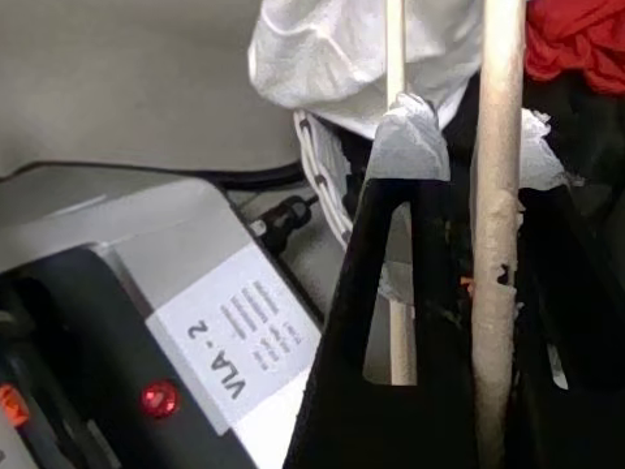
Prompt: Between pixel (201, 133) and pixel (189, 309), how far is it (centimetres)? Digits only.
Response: 38.7

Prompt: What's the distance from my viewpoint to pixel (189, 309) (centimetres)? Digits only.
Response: 65.2

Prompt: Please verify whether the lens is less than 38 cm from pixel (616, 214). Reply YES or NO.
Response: NO

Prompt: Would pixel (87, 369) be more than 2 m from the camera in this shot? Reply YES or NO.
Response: NO

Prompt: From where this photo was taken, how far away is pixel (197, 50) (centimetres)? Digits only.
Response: 101.8

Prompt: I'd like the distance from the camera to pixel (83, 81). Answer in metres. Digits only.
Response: 1.042

